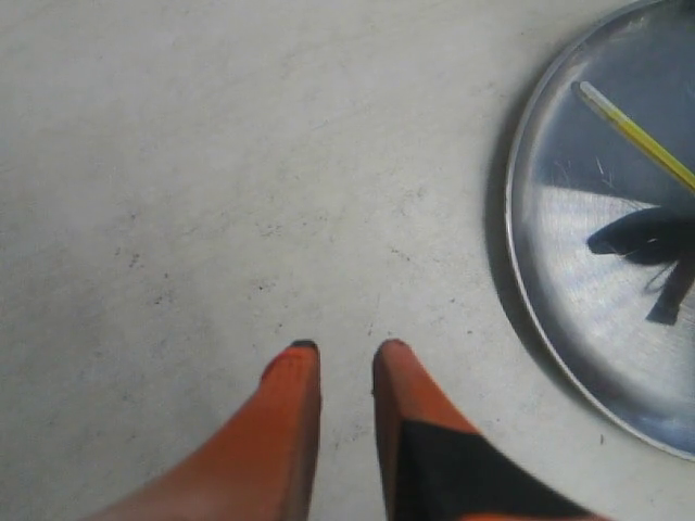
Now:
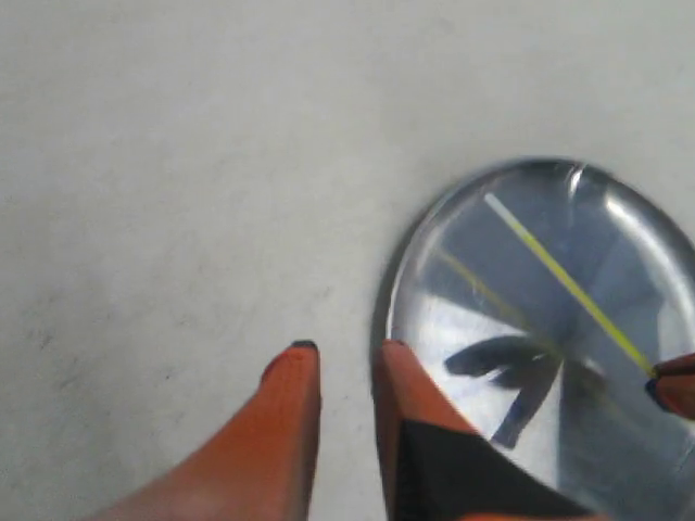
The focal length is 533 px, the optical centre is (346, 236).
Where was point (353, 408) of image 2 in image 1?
[459, 313]
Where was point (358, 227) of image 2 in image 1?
[452, 113]
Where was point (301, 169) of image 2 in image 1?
[380, 51]
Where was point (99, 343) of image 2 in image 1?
[188, 259]
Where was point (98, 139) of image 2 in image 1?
[157, 41]
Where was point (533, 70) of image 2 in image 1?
out of view
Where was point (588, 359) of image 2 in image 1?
out of view
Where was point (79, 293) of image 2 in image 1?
[161, 209]
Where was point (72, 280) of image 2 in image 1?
[152, 196]
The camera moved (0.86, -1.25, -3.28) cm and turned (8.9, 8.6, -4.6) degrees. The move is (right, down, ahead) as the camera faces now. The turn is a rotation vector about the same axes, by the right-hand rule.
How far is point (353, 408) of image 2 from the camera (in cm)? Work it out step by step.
In image 1: (459, 313)
Lens distortion: small
With the camera's turn undone = (459, 313) rotated by (-8.9, -8.6, 4.6) degrees = (370, 404)
Shift in x = 370 − 353 = 17 px
Pixels from centre = 370 − 346 = 24 px
Depth = (focal length × move right − pixels from centre × move ahead) / shift = (533 × 0.86 − 24 × (-3.28)) / 17 = (458.38 − (-78.72)) / 17 = 537.1 / 17 = 31.6 cm
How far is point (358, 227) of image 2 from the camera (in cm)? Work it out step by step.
In image 1: (452, 113)
Lens distortion: small
With the camera's turn undone = (452, 113) rotated by (-8.9, -8.6, 4.6) degrees = (375, 205)
Shift in y = 205 − 227 = -22 px
Pixels from centre = 205 − 236 = -31 px
Depth = (focal length × move down − pixels from centre × move ahead) / shift = (533 × (-1.25) − (-31) × (-3.28)) / (-22) = (-666.25 − 101.68) / (-22) = -767.93 / (-22) = 34.9 cm
